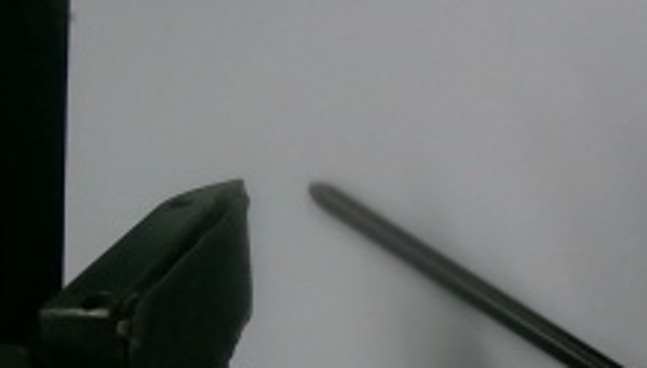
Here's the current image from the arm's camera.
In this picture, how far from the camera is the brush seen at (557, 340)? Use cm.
around 15.1 cm

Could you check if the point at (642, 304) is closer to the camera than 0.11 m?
no

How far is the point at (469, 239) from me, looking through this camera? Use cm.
around 17.3 cm

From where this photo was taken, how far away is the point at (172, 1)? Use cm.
around 25.0 cm

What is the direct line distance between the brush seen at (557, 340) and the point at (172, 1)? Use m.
around 0.184 m

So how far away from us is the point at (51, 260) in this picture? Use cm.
around 25.2 cm

